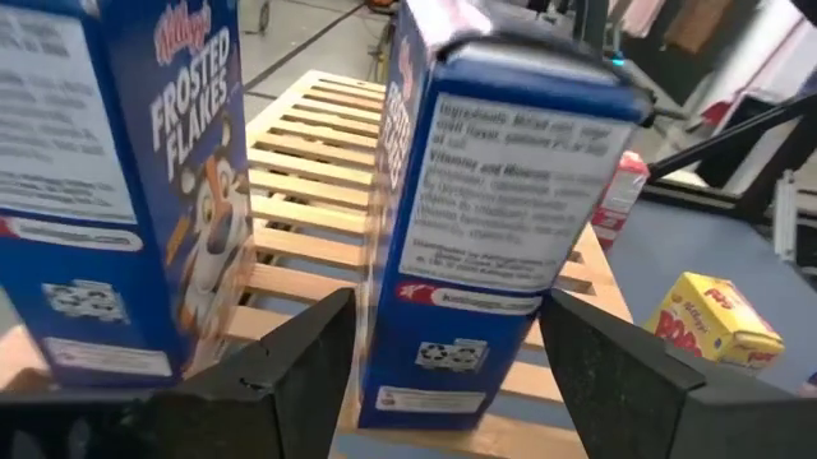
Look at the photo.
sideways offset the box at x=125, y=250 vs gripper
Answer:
Left 3.0 inches
